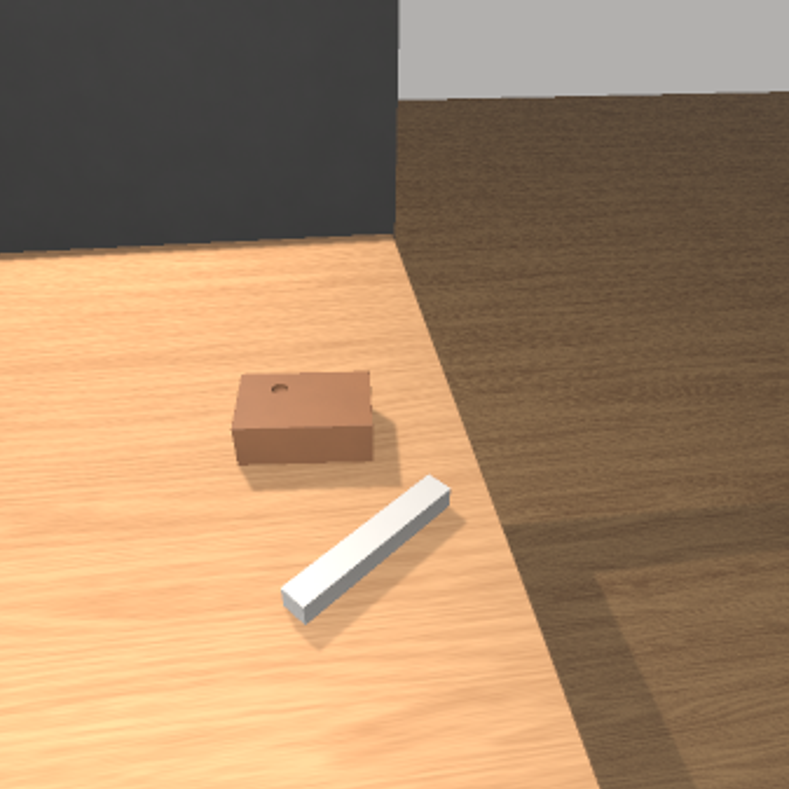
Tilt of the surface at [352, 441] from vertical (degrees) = 0
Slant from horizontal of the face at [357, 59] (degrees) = 90
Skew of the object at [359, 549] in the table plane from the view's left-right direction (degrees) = 47
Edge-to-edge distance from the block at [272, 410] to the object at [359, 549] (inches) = 2.6
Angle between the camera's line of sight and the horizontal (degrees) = 37
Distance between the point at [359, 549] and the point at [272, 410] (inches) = 6.9
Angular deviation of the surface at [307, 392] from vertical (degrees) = 90
